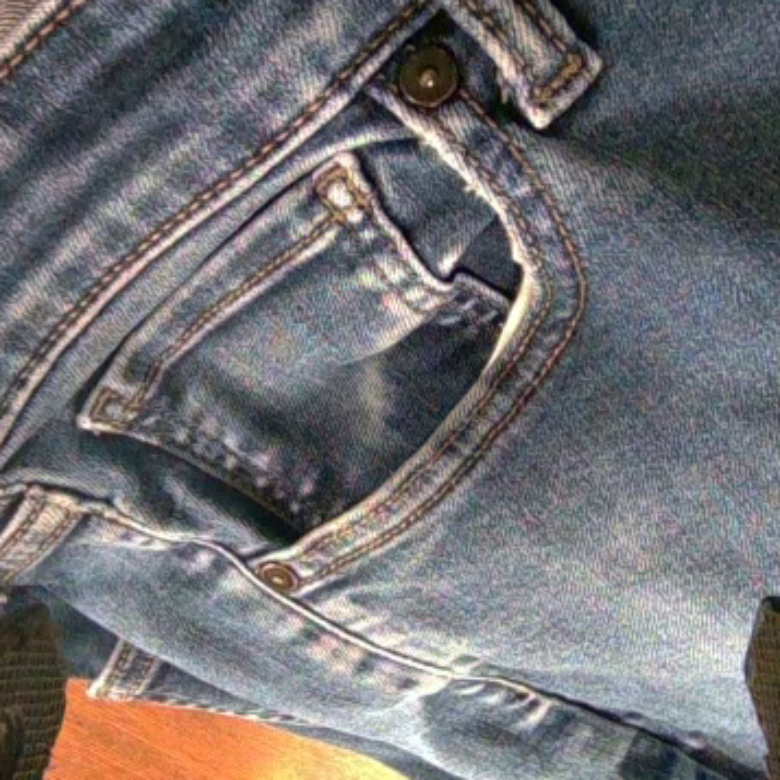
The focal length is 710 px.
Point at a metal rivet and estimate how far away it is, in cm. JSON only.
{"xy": [431, 66], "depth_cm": 14.8}
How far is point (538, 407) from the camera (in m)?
0.185
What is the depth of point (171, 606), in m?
0.230
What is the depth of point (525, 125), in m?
0.153
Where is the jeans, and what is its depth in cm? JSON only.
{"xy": [324, 374], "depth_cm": 18.4}
